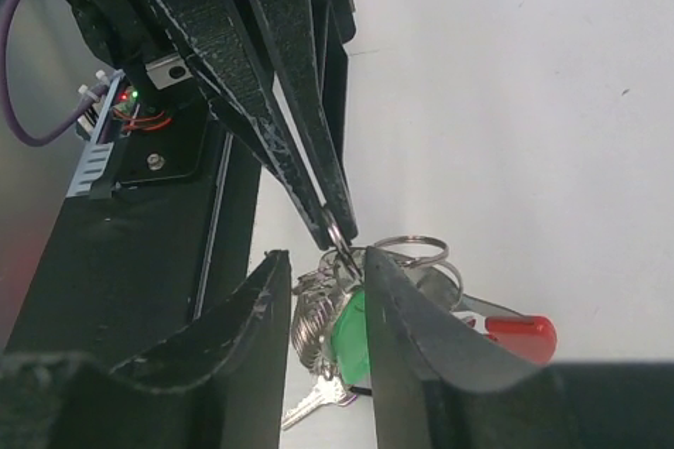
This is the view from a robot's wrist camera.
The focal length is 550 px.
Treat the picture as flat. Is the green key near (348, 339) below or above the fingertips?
Below.
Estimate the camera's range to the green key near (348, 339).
About 16.7 centimetres.
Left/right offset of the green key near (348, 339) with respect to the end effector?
Right 0.6 centimetres.
